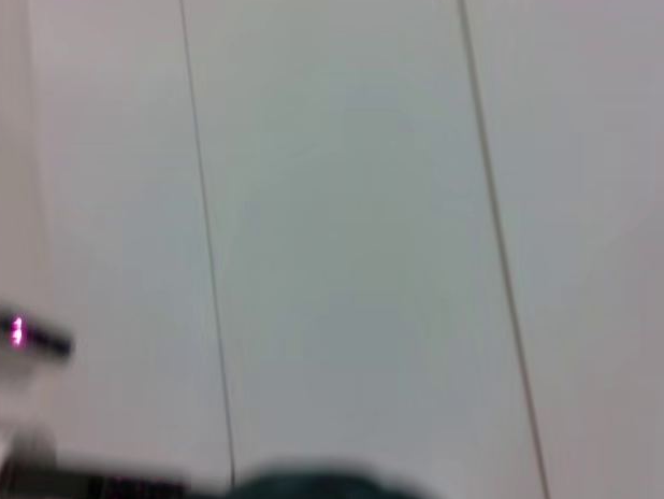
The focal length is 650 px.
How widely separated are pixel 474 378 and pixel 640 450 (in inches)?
5.18

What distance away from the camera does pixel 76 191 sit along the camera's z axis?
34.33 inches

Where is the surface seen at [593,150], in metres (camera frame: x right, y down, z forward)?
(0.193, -0.073, 0.484)

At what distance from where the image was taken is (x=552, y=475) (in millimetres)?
493

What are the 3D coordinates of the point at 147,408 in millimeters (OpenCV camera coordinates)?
(-217, 187, 773)

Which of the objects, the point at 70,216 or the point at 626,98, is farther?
the point at 70,216

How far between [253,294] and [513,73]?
1.109 feet

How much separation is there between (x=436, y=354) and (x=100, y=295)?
0.474m

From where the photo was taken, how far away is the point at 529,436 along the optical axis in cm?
50.6

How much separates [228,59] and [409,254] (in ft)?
1.006

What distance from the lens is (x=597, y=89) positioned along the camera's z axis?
484 millimetres

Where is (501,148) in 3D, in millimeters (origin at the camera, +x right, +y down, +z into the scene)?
(136, -81, 526)

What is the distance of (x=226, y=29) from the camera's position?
2.328ft

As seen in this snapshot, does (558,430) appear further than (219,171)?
No

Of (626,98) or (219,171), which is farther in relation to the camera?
(219,171)

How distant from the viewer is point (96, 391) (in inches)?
32.72

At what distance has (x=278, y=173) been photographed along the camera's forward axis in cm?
66.7

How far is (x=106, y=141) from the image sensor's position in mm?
838

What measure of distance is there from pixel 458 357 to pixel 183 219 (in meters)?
0.366

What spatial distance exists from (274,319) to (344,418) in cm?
12.5

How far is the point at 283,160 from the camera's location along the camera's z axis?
2.175ft
